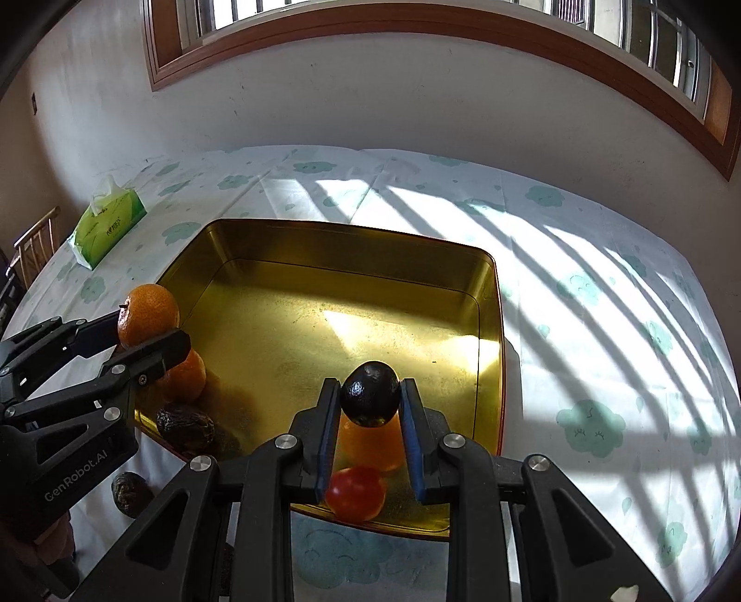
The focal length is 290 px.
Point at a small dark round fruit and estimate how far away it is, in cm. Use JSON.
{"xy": [370, 393], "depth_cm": 10.6}
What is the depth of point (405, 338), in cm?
19.9
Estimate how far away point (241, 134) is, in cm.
56.8
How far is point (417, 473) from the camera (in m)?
0.07
